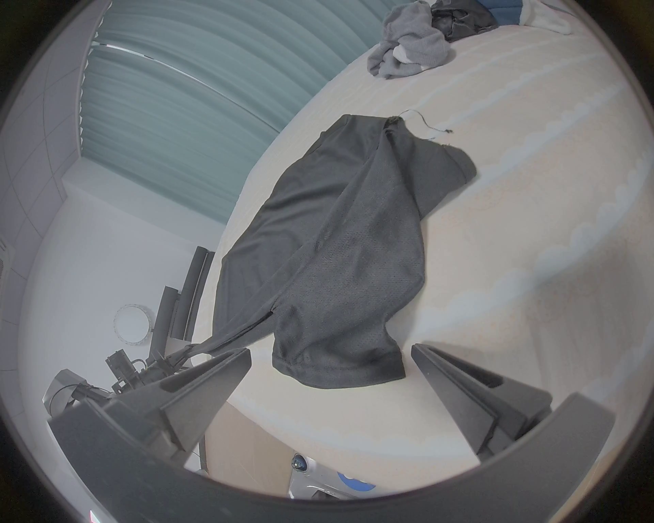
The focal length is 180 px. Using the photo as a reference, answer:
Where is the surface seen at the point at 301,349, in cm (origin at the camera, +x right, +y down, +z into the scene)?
(-2.3, 8.2, 15.2)

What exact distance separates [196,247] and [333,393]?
2.584 metres

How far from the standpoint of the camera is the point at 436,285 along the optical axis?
0.101 m

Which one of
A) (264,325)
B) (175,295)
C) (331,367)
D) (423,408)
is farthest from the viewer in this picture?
(175,295)

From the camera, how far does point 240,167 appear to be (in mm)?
1580

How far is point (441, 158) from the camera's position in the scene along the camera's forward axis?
0.119 metres

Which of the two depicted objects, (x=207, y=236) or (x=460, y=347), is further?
(x=207, y=236)

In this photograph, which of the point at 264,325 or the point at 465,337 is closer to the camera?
the point at 465,337

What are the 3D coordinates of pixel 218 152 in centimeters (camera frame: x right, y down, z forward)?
(-105.7, -106.3, 138.4)

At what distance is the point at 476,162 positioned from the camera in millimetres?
100

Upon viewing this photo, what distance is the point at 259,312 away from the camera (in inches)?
9.40

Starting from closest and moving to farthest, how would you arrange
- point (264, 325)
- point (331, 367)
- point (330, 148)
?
point (331, 367) < point (264, 325) < point (330, 148)

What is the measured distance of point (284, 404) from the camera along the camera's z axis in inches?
6.07

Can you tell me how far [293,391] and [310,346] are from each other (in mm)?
60

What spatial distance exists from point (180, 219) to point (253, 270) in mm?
2424

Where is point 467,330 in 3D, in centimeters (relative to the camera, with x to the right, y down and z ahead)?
(7.9, 3.8, 7.9)

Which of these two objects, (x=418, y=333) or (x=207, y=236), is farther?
(x=207, y=236)

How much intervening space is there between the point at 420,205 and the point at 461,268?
0.192 ft

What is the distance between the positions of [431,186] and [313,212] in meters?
0.156

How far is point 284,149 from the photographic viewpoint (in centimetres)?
60.6

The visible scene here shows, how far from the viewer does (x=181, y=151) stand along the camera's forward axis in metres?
1.271

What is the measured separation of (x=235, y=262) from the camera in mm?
462

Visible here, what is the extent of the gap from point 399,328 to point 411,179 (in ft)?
0.401
